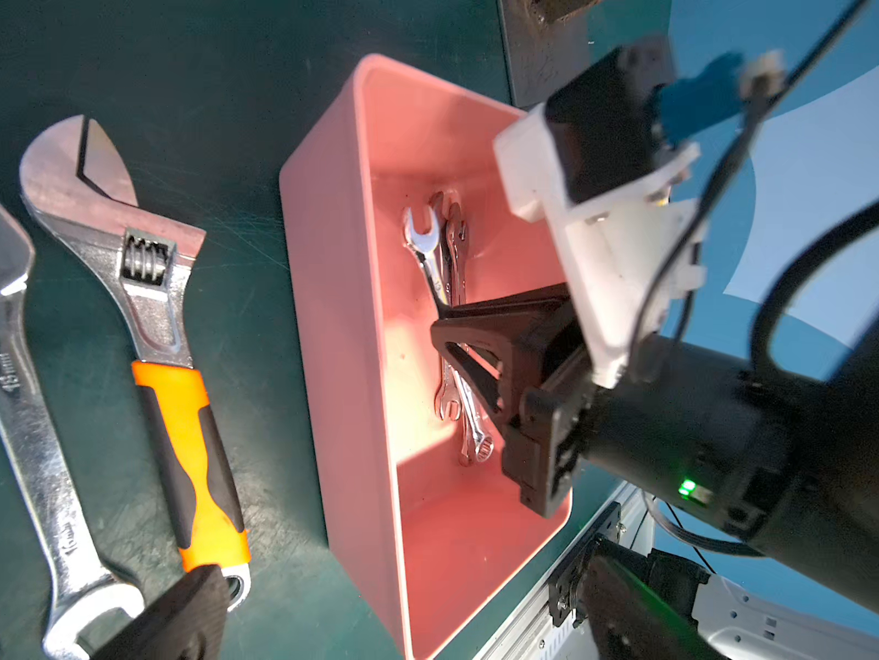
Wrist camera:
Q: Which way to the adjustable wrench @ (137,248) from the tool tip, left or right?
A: I'd say left.
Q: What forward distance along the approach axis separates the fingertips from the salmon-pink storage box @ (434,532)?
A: Approx. 10.6 cm.
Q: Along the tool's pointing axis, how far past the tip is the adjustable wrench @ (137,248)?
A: About 8.1 cm, forward only.
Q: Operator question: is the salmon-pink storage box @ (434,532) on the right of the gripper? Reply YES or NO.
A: YES
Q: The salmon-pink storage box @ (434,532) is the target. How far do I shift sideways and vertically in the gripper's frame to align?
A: It's 1.7 cm right and 12.9 cm down.
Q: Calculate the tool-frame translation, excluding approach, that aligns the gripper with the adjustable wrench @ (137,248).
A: Move 10.5 cm left and 5.4 cm up.
